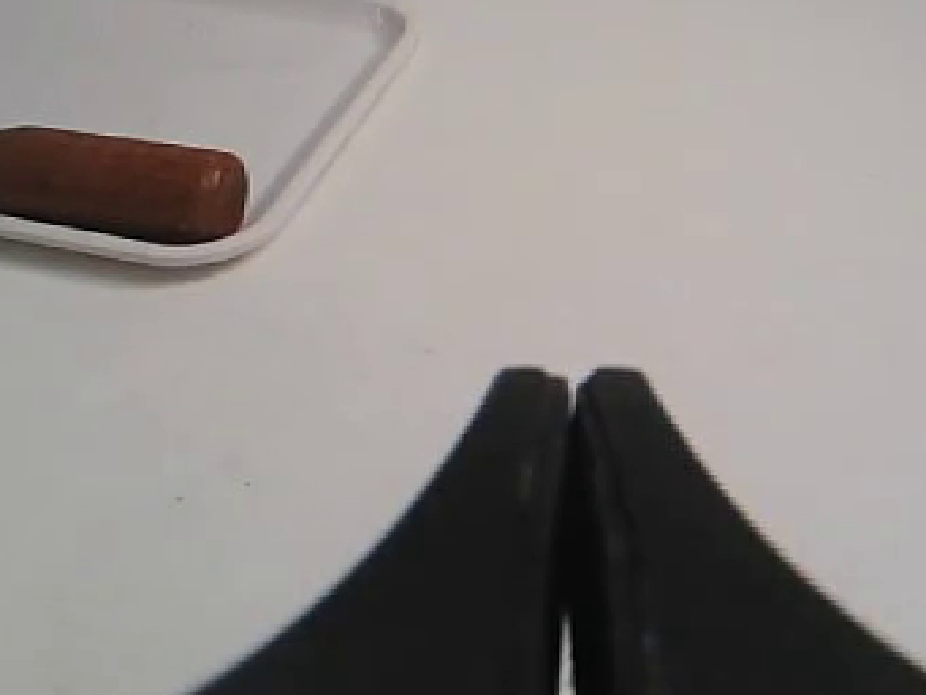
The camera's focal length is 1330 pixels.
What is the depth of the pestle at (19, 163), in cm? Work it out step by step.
Actual size ≈ 2.9 cm
Edge pixels: (13, 216), (24, 128)
Apparent size = √((24 − 13)² + (216 − 128)²) = 89 px
Distance = focal length × actual size / apparent size = 1330 × 2.9 / 89 = 43.3 cm
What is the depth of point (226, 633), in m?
0.318
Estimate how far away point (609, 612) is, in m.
0.080
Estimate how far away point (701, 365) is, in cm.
41.0
